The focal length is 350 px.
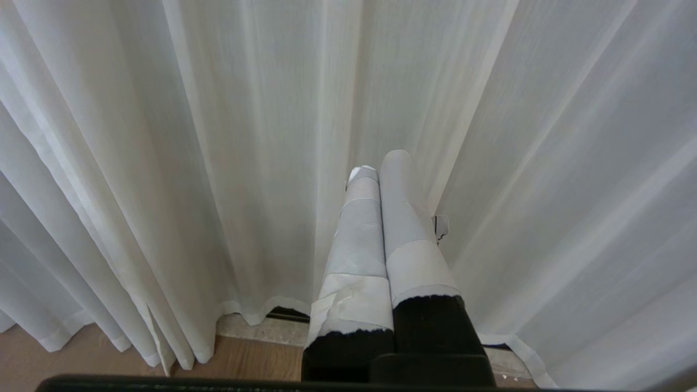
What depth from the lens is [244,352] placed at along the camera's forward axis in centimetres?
108.2

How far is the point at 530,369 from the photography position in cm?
107.7

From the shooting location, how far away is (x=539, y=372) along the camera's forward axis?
3.445ft

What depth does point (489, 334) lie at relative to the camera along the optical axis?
1145 millimetres

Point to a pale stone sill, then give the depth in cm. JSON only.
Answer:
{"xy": [256, 329], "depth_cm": 112.4}

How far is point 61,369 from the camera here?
39.76 inches

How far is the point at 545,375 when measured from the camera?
102.9 cm

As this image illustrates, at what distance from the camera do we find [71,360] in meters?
1.035

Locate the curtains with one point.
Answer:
[164,164]

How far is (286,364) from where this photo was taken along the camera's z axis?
42.03 inches
